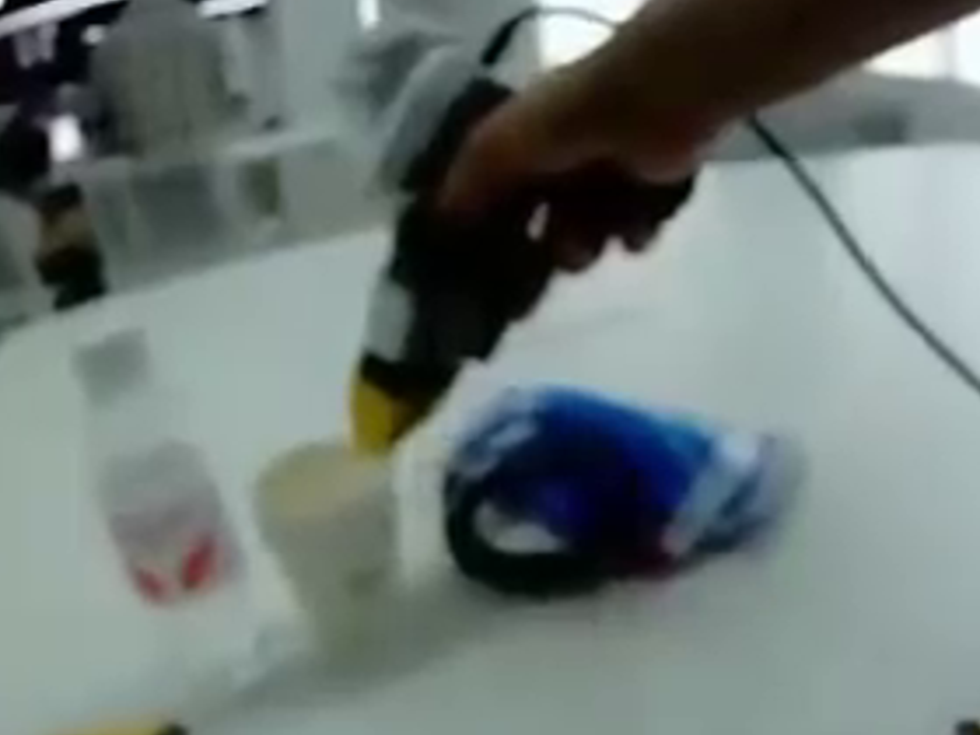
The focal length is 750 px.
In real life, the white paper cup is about 8.6 cm long.
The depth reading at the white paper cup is 31.1 cm.
